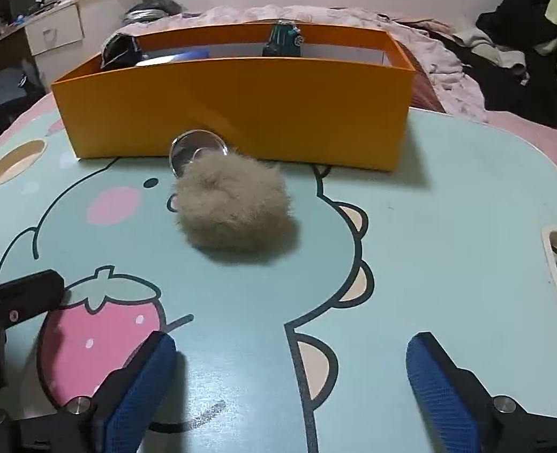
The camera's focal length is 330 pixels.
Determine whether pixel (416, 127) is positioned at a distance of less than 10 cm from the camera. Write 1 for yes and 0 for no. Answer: 0
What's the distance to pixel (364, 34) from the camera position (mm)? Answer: Looks like 225 mm.
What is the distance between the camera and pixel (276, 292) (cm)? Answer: About 12.9 cm.
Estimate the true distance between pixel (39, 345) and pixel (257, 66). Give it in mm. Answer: Close to 163 mm.
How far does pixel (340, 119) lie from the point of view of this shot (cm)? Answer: Roughly 16.3 cm from the viewpoint.
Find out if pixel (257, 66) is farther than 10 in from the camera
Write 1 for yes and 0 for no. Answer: 0
